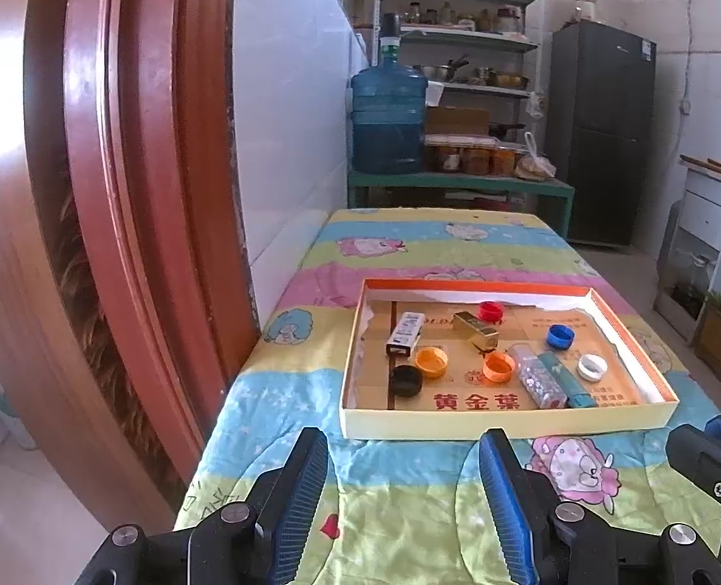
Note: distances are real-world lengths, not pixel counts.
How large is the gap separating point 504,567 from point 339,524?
11.1 cm

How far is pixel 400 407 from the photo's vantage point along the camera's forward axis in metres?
0.32

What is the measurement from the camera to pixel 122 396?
1.397 feet

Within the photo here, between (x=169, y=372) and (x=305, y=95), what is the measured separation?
0.52 metres

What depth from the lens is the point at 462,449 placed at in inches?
10.86

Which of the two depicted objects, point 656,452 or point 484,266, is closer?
point 656,452

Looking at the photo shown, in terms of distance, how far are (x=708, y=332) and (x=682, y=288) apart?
335mm

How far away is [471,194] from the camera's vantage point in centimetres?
204.4

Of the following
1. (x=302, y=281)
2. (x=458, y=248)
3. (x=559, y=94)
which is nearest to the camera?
(x=302, y=281)

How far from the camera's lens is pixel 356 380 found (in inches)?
13.78

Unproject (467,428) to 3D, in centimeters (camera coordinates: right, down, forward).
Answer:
(8.0, 10.2, 27.5)

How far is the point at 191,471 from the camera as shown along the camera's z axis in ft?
1.49

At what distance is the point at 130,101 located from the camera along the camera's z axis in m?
0.26

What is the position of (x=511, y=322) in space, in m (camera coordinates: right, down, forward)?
(0.177, 0.033, 0.435)

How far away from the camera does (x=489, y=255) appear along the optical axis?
635 millimetres

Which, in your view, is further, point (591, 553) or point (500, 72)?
point (500, 72)

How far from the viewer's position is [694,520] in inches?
6.80

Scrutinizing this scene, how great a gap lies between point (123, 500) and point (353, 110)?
1.29 m

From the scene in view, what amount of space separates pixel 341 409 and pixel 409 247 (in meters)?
0.44

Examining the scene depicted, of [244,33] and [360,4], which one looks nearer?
[244,33]

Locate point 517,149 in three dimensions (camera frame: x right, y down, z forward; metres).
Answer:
(0.583, -0.563, 1.343)

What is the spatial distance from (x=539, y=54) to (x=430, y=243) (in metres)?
2.13

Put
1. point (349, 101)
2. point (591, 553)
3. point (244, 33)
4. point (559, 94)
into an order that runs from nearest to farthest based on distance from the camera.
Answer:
point (591, 553) → point (244, 33) → point (349, 101) → point (559, 94)
